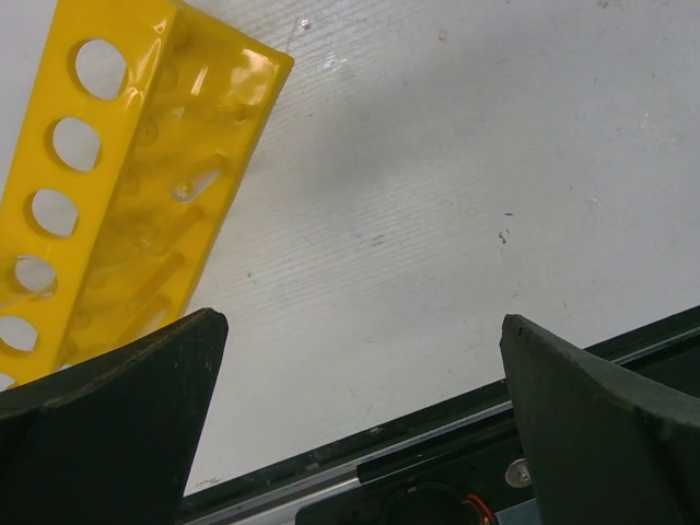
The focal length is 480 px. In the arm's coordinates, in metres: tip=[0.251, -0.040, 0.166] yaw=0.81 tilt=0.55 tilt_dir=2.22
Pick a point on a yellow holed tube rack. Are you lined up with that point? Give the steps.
Yellow holed tube rack: at (177, 128)
Spot straight below the gripper: (346, 209)
Error right in the image: about -0.093 m
Error up in the image: about 0.051 m
Image right, in the arm's axes = (cos(yaw), sin(yaw)) = (cos(0.81), sin(0.81)) = (0.689, 0.724)
Image up, in the arm's axes = (-sin(yaw), cos(yaw)) = (-0.724, 0.689)
Move = error right * image right + error up * image up = -0.093 * (0.689, 0.724) + 0.051 * (-0.724, 0.689) = (-0.101, -0.032) m
Goal = tip + move = (0.251, -0.040) + (-0.101, -0.032) = (0.150, -0.072) m
Distance to move = sqrt((-0.101)^2 + (-0.032)^2) = 0.106 m
Lined up (within 0.02 m)? 0.106 >= 0.02, so no
